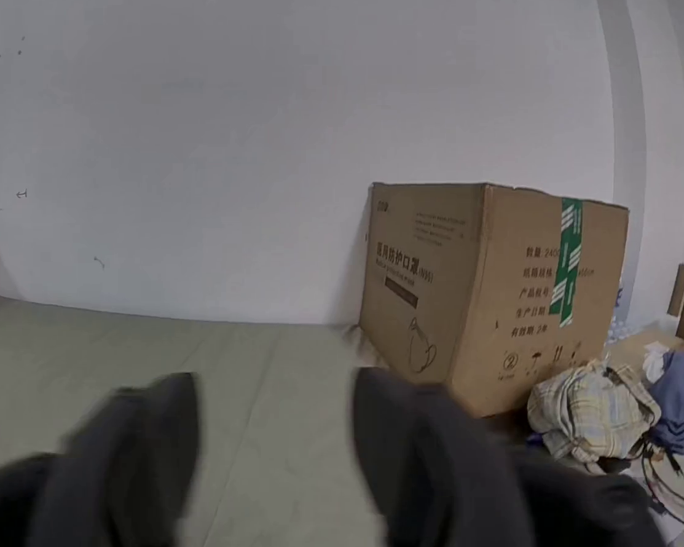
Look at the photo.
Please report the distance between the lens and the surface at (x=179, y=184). 103.9 centimeters
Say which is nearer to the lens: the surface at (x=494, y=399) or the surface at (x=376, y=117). The surface at (x=494, y=399)
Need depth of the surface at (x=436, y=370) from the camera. 77.5 centimeters
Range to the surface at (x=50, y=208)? 92.8 centimeters
